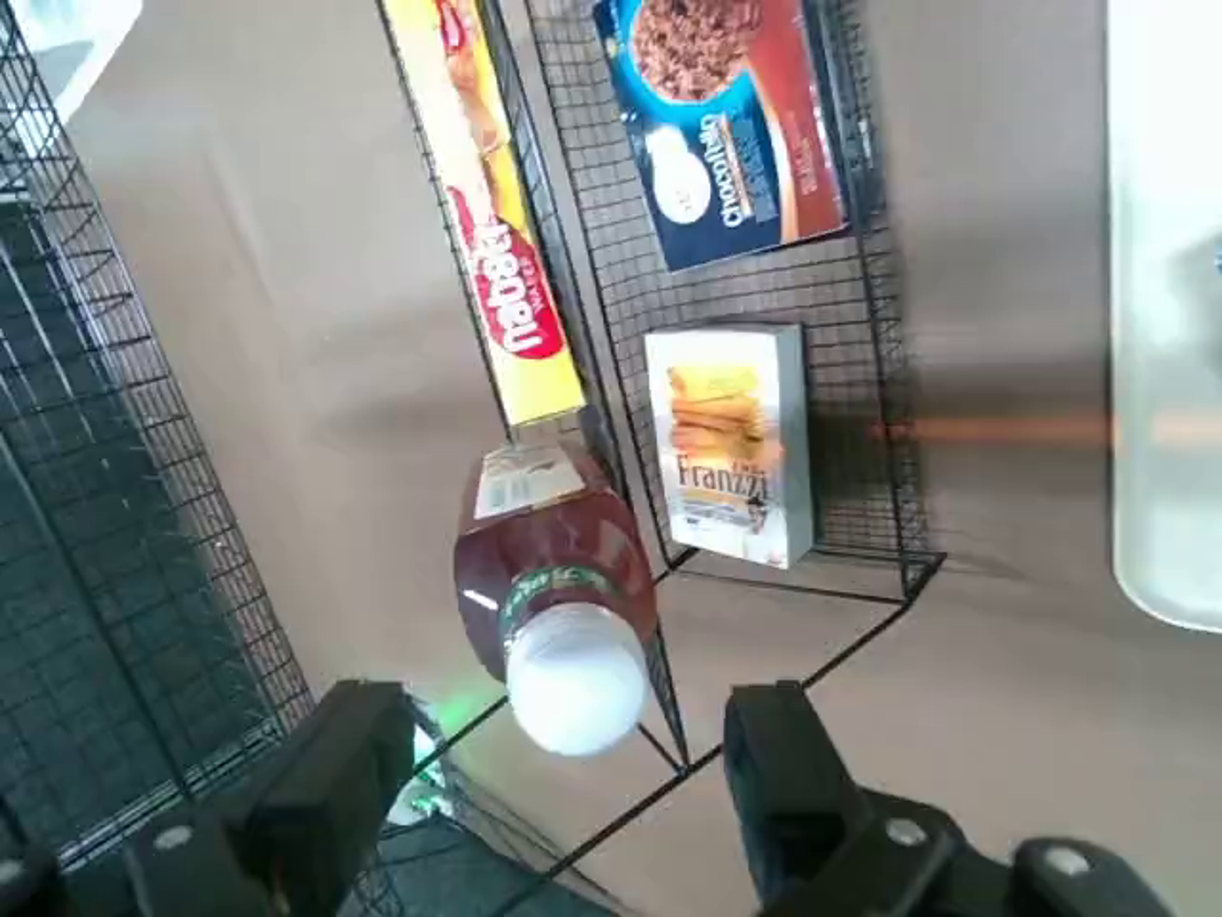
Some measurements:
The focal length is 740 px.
How long is the Franzzi box at column 726, row 444?
Answer:
161 millimeters
Looking at the Franzzi box at column 726, row 444, how wide is it?
Answer:
105 millimeters
What's the camera depth reading for the Franzzi box at column 726, row 444?
Answer:
483 millimeters
Which is the far one, the blue-and-red chocolate cookie box at column 739, row 123 or the bottle?
Answer:
the blue-and-red chocolate cookie box
the depth at the long yellow packet?
Answer:
310 millimeters
